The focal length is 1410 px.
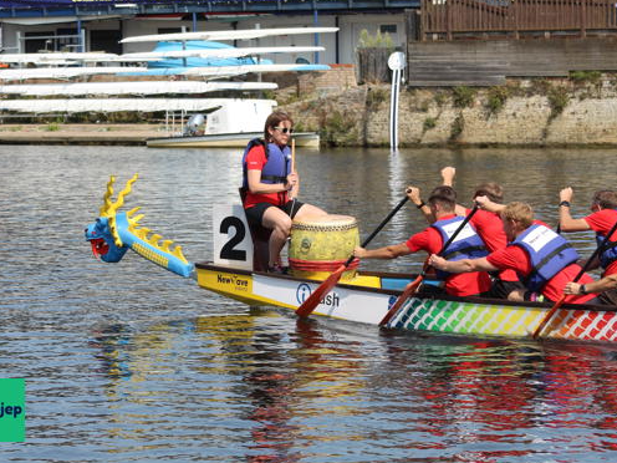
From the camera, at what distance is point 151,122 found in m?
48.3

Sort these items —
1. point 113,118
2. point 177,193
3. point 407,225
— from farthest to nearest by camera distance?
point 113,118 > point 177,193 > point 407,225

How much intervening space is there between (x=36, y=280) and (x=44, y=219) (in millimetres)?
6646

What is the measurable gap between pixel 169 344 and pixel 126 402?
2548 millimetres

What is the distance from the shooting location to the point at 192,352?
13.7 metres

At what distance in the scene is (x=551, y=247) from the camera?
13.4m

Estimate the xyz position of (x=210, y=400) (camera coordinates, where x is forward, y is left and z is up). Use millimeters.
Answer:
(11682, 808, -1395)

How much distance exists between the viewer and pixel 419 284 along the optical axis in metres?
14.2

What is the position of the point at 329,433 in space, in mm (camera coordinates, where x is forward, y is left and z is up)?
(10652, -155, -1525)

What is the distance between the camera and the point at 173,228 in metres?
22.8

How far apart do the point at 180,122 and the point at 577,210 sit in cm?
2444

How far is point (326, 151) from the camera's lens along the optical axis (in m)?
40.7

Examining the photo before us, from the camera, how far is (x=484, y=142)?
40.3 m

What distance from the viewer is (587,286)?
1311 cm

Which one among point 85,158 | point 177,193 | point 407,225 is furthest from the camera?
point 85,158

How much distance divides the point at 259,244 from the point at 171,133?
2926 cm

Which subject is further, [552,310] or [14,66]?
[14,66]

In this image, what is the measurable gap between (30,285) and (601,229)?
7.44 metres

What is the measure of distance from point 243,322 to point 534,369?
3.79 metres

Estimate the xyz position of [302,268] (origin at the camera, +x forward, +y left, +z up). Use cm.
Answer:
(1507, 6, -39)

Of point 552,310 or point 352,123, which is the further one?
point 352,123

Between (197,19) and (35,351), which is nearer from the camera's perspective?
(35,351)

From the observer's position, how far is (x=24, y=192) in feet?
96.0
